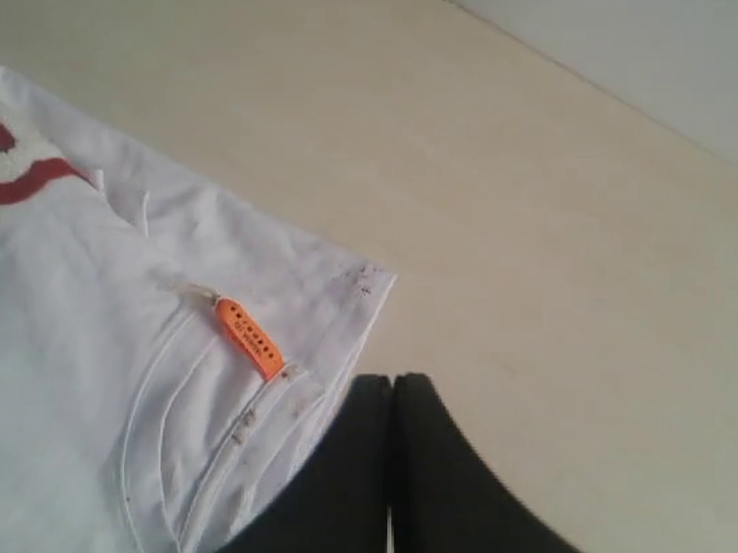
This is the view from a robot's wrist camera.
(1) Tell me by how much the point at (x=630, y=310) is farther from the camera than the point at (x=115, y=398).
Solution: Roughly 9.8 cm farther from the camera.
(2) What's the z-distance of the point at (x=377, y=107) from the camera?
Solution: That's 45.3 cm.
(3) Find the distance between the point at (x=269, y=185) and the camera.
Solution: The depth is 41.8 cm.
